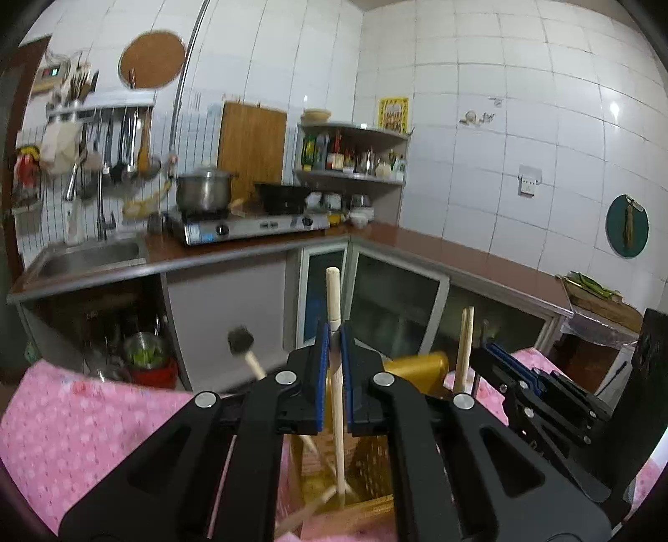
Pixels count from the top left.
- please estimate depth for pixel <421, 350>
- Approximately 1127 mm.
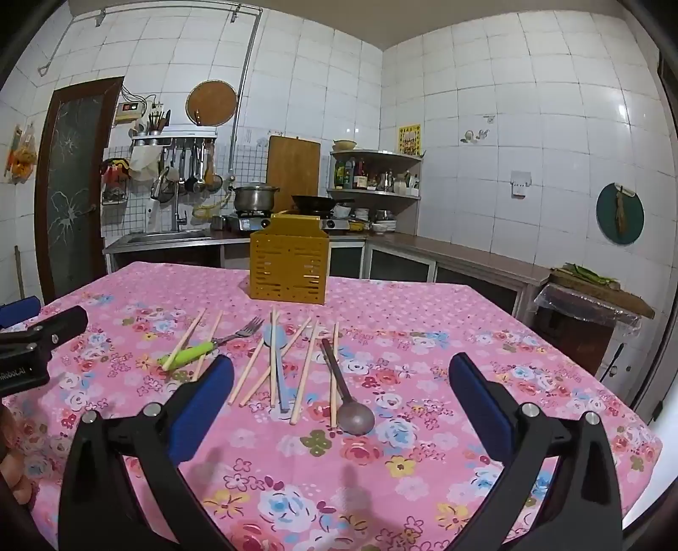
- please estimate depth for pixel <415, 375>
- Approximately 303 mm.
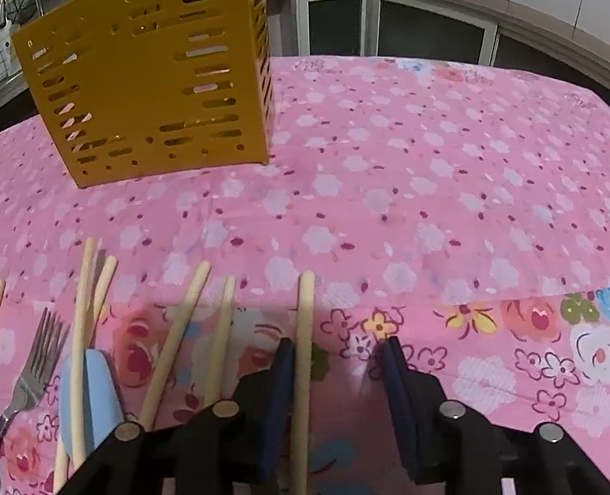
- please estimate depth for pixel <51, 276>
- Approximately 155 mm.
